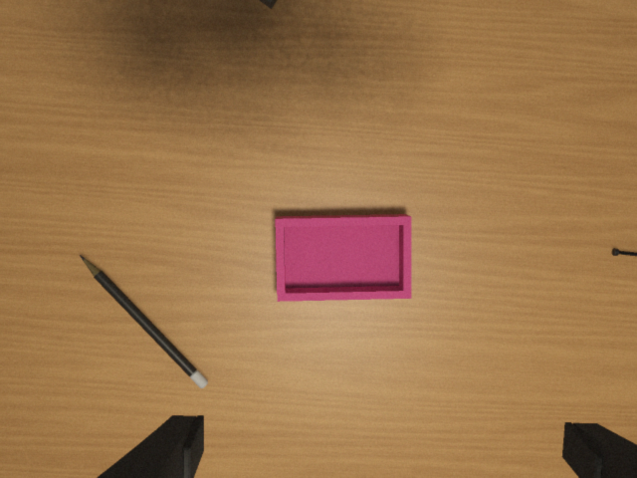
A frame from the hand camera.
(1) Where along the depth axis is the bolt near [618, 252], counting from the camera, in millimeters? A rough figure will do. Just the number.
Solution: 464
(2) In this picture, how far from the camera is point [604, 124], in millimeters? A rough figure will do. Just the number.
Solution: 459
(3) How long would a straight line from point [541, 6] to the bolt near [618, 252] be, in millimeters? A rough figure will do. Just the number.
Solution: 188
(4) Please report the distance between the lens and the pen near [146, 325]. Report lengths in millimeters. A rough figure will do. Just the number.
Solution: 455
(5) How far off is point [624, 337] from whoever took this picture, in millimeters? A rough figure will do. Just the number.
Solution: 478
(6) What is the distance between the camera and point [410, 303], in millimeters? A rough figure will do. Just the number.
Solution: 469
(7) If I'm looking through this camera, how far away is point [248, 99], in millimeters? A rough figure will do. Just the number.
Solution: 447
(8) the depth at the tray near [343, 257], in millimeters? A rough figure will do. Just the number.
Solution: 460
